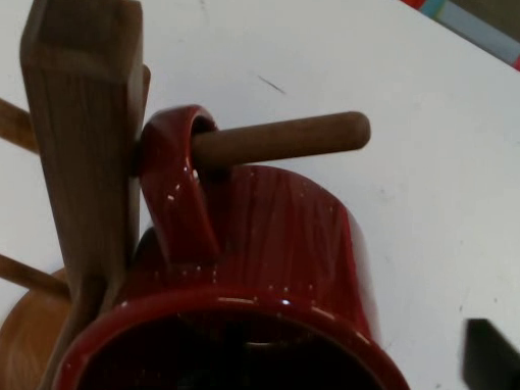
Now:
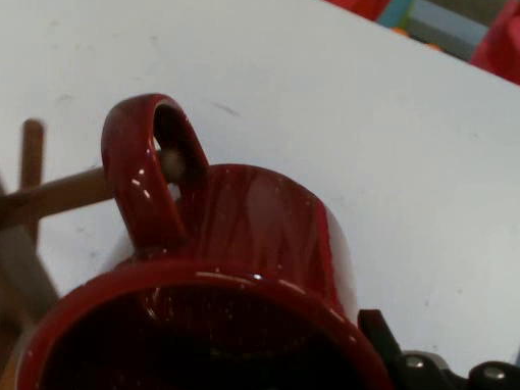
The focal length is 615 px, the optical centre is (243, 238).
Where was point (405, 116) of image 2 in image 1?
[452, 115]
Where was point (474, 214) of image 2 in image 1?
[514, 223]
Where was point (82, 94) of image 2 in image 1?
hidden
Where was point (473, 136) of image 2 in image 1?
[518, 144]
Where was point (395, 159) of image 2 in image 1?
[438, 158]
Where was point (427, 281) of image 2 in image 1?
[462, 285]
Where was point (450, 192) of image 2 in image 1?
[491, 198]
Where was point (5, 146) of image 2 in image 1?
hidden
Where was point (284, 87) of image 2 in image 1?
[332, 70]
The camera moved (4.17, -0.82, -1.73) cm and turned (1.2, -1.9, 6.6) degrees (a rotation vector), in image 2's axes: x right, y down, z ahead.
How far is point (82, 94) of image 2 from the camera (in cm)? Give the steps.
Same point in image 1: hidden, so can't triangulate
Depth ~ 54.7 cm
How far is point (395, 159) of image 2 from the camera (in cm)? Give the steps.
Same point in image 1: (438, 158)
Lens distortion: small
Corrected for the turn = (438, 158) rotated by (-1.2, 1.9, -6.6) degrees = (450, 147)
Parallax in x = 450 - 395 = 55 px
Pixels from centre = 450 - 243 = 207 px
Depth = (focal length * move right - pixels from centre * move ahead) / parallax = (615 * 4.17 - 207 * (-1.73)) / 55 = (2564.55 - (-358.11)) / 55 = 2922.66 / 55 = 53.1 cm
